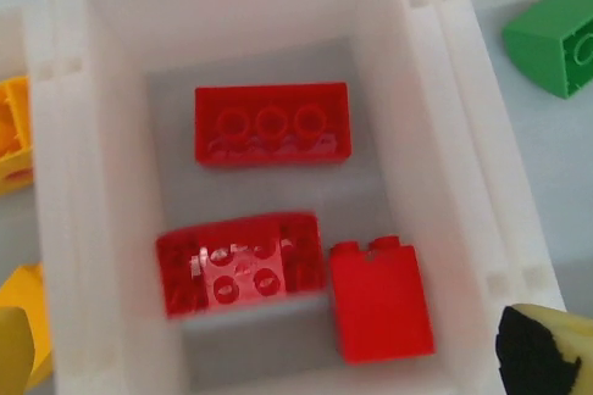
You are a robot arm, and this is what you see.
Input: Is the block located at <563, 40>'s pixel column index in the image lower than the red lego located at <383, 323>'s?
Output: No
Input: Suppose the red lego located at <383, 323> leans over sideways onto the block located at <563, 40>. Which side of the red lego located at <383, 323> should be propped, right or left, camera's view?
Output: Right
